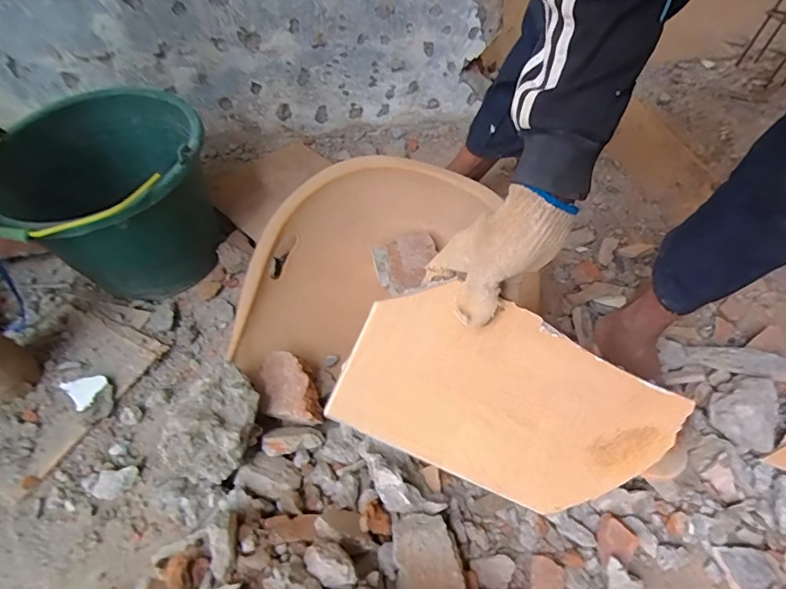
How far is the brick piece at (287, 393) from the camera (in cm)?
61.9
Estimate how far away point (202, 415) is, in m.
0.51
